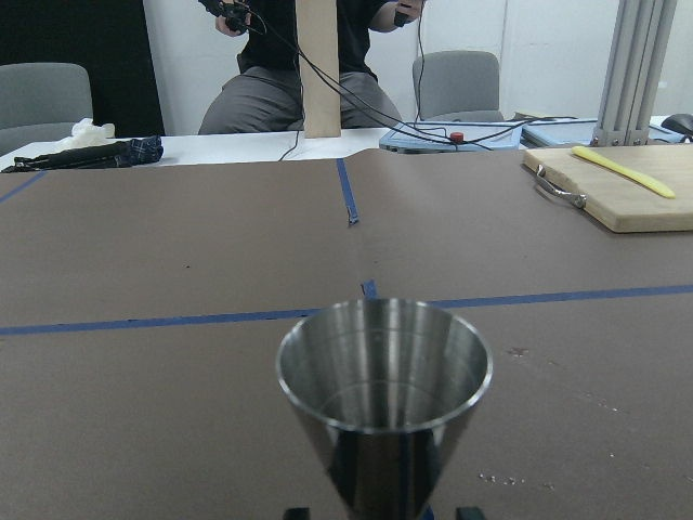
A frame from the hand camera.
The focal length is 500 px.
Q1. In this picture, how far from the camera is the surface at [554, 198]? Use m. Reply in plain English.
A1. From the viewpoint of this photo, the surface at [554, 198] is 0.537 metres away.

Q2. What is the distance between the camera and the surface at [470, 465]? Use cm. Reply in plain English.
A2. The surface at [470, 465] sits 22.9 centimetres from the camera.

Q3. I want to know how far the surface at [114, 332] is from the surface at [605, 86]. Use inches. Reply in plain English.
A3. The real-world distance between the surface at [114, 332] and the surface at [605, 86] is approximately 26.5 inches.

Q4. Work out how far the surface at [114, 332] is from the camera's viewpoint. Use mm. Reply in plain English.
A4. Looking through the camera, the surface at [114, 332] is about 335 millimetres away.

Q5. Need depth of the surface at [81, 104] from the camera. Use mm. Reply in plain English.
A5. From the lens, the surface at [81, 104] is about 2171 millimetres away.

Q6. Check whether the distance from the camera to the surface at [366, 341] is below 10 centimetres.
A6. no

